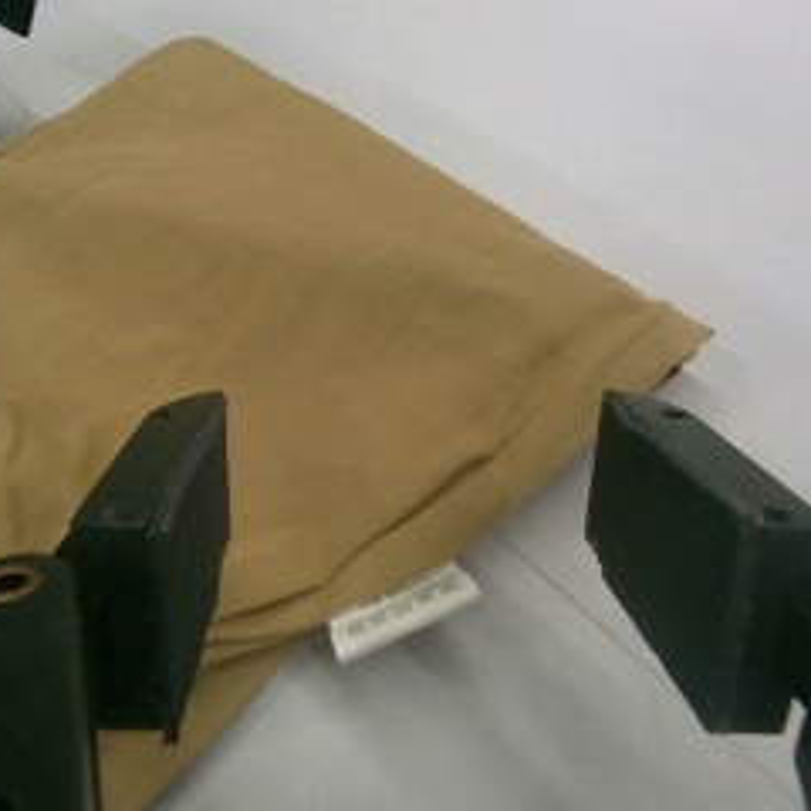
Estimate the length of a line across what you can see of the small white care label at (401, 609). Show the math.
Physical size ≈ 3.0 cm
Edge pixels: (333, 644), (472, 575)
Size in the image = sqrt((472 - 333)^2 + (644 - 575)^2) = 155 px
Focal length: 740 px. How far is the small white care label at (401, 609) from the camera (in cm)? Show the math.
Distance = focal length * physical size / size in the image = 740 * 3.0 / 155 = 14.3 cm
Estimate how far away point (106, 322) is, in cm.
19.3
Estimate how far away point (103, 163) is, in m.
0.221
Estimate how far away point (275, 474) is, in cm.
16.1
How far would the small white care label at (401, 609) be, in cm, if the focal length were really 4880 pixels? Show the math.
Distance = focal length * physical size / size in the image = 4880 * 3.0 / 155 = 94.5 cm
